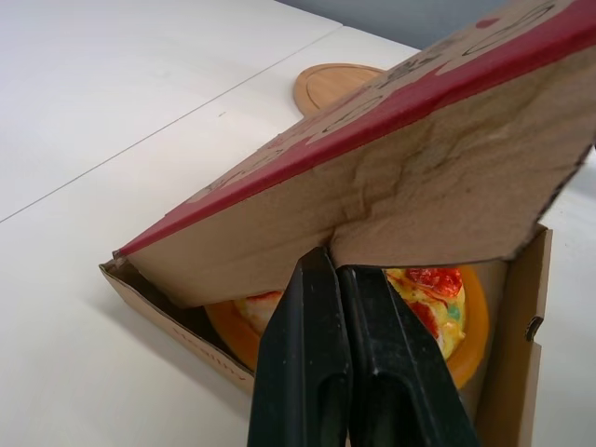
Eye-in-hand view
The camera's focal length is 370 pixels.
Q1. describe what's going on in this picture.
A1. a black gripper is holding the front flap of a cardboard pizza box whose lid is partly open. inside there's a pizza with red and yellow toppings and an orange rim. the box sits on a white table, with a round wooden board behind it.

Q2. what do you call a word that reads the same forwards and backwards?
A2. a palindrome

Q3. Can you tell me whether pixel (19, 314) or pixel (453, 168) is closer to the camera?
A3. Pixel (453, 168)

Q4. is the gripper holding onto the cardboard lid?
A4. yes, the black gripper fingers are pinching the edge of the lid.

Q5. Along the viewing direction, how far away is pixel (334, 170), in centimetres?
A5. Approximately 8.0 cm

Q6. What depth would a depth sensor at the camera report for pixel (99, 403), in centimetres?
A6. Approximately 15.6 cm

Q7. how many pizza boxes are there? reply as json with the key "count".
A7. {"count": 1}

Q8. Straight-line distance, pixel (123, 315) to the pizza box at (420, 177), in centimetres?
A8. Approximately 17.1 cm

